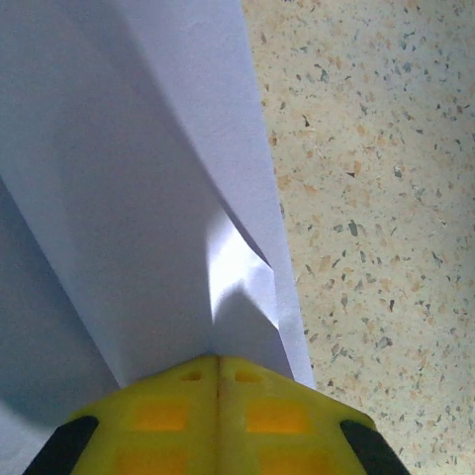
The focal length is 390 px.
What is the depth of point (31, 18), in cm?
7.4
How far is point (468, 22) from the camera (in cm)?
13.9
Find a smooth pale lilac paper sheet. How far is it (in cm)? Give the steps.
Location: (111, 188)
Edges: (29, 227), (188, 138)
Span in the image = √((188 − 29)² + (227 − 138)²) = 182 px
Physical span ≈ 3.9 cm
Distance = focal length × physical span / span in the image = 390 × 3.9 / 182 = 8.4 cm
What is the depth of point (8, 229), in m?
0.075
